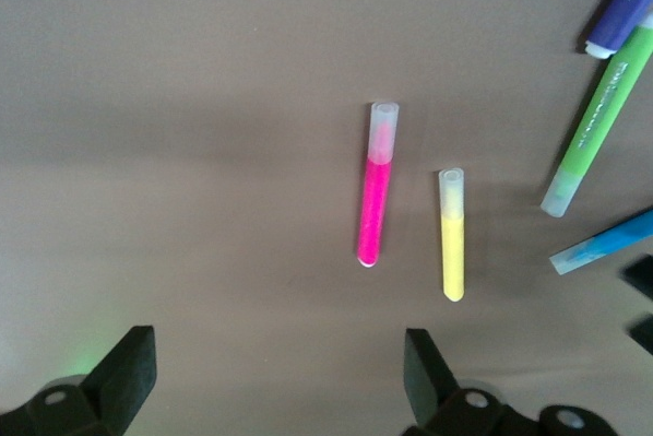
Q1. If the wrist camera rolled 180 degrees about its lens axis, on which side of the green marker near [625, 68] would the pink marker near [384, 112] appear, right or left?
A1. right

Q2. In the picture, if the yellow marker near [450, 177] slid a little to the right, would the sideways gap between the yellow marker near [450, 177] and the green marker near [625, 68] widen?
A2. no

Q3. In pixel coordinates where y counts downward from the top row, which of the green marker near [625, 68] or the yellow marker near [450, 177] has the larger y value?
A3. the yellow marker

